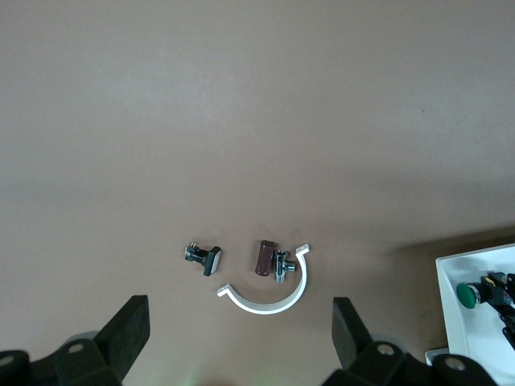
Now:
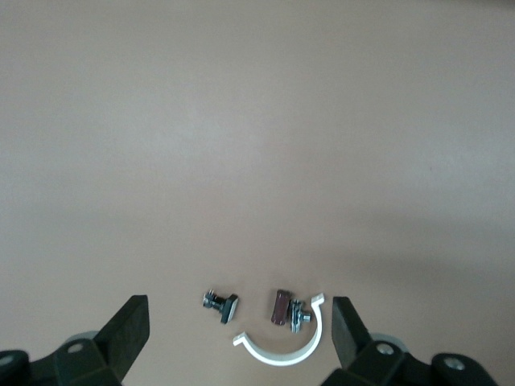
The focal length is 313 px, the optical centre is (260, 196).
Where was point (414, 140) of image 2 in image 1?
[406, 78]
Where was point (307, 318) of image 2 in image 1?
[292, 267]
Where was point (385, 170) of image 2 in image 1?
[374, 113]
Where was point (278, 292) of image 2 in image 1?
[262, 243]
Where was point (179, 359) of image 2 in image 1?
[164, 311]
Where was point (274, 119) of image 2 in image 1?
[255, 56]
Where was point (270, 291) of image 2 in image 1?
[254, 242]
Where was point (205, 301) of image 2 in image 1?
[187, 254]
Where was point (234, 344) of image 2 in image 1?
[218, 295]
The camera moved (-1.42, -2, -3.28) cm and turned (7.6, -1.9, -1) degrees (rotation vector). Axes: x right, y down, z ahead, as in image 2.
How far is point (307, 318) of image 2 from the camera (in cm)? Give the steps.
Match in image 1: (292, 267)
Lens distortion: small
Without the rotation = (292, 267) rotated by (-7.6, 1.9, 1) degrees = (302, 313)
Parallax in x = 302 - 307 = -5 px, too small to triangulate
Depth ≈ 59.3 cm
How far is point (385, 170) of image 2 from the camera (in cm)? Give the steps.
Match in image 1: (374, 113)
Lens distortion: small
Without the rotation = (374, 113) rotated by (-7.6, 1.9, 1) degrees = (384, 157)
Parallax in y = 157 - 170 = -13 px
Pixels from centre = 157 - 196 = -39 px
Depth = (focal length × move down - pixels from centre × move ahead) / parallax = (313 × (-2) - (-39) × (-3.28)) / (-13) = (-626 - 127.92) / (-13) = -753.92 / (-13) = 58.0 cm
